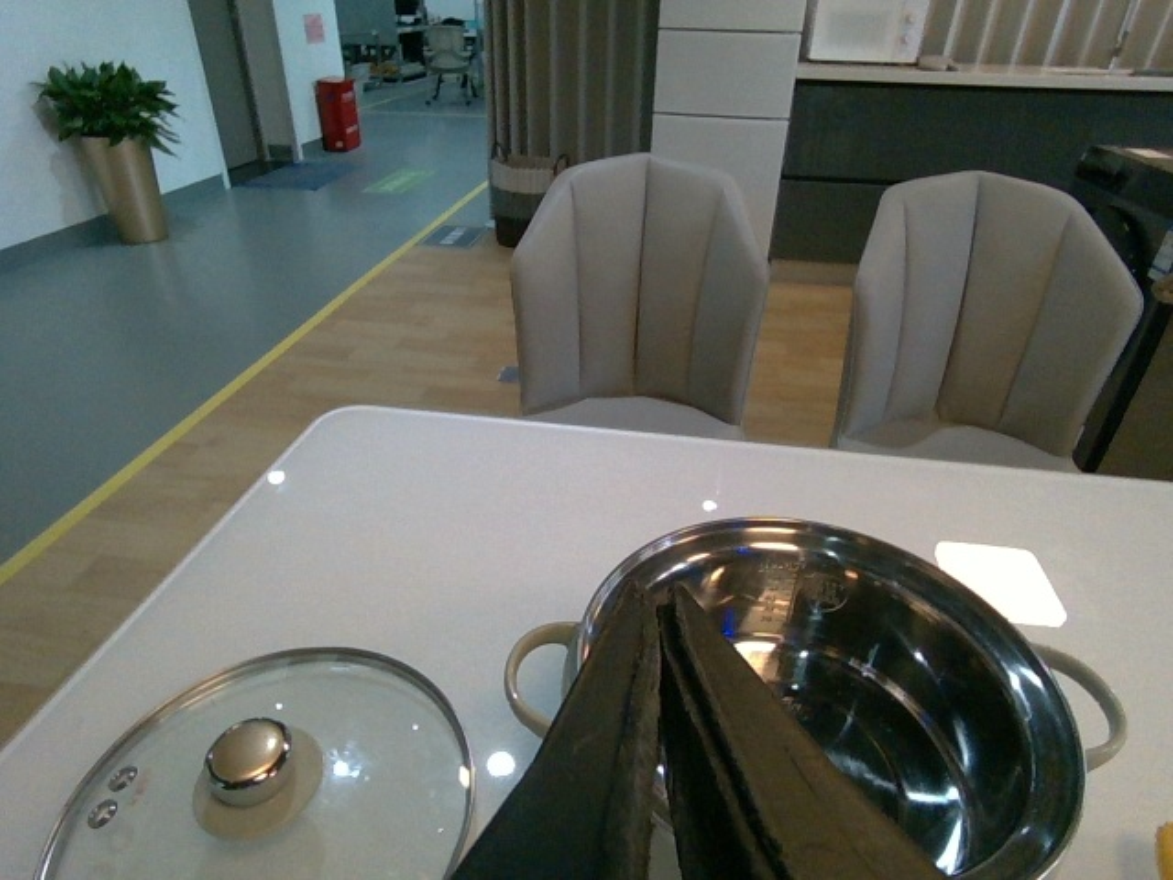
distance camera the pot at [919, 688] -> 41.6 centimetres
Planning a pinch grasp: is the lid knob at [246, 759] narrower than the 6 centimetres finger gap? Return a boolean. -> True
